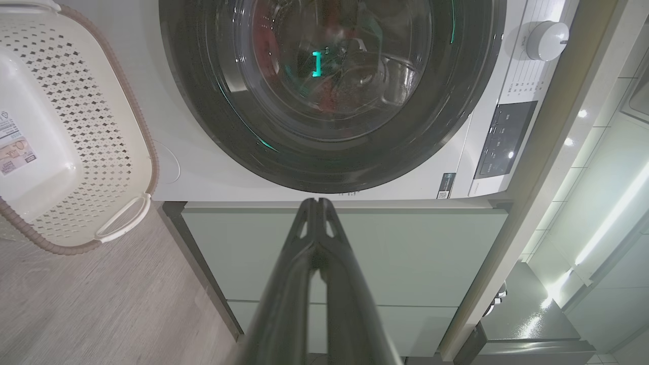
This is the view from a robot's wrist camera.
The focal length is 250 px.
Let me know the depth of the spot at (x=482, y=30). Report lengths in cm.
Answer: 33.5
Identify the one closer to the camera: the spot at (x=144, y=277) or the spot at (x=503, y=104).
Answer: spot at (x=503, y=104)
How far is it from the spot at (x=511, y=205) over to the spot at (x=200, y=87) (cm)?
Answer: 67.7
Give the depth of the spot at (x=142, y=270) relative to the camera. Report lengths in cm.
Answer: 60.9
What's the spatial distance between the spot at (x=503, y=104) and the spot at (x=142, y=270) (cm)?
Answer: 86.6
From where this photo was taken, how far away is the spot at (x=511, y=205) (cm)?
Answer: 55.1
